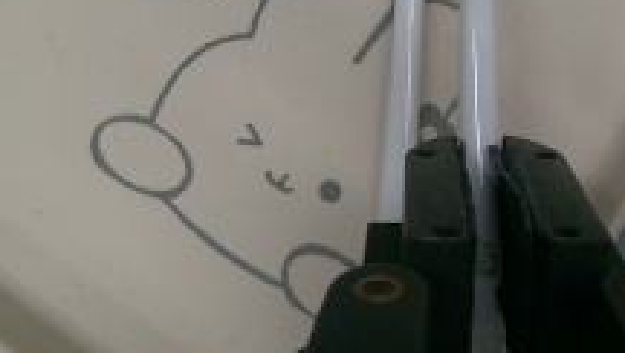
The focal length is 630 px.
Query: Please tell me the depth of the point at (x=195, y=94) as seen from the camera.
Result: 136 mm
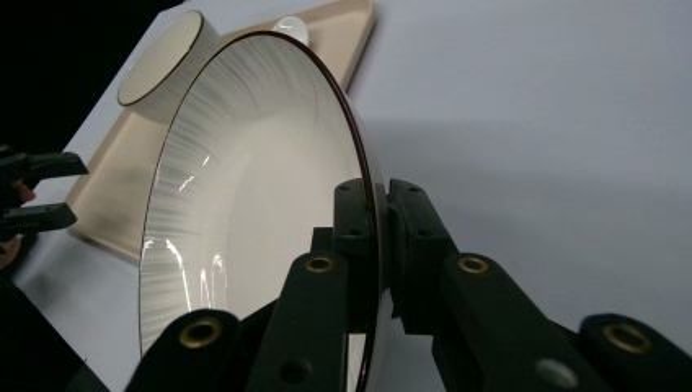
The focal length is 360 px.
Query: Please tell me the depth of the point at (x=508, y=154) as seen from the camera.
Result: 178 mm
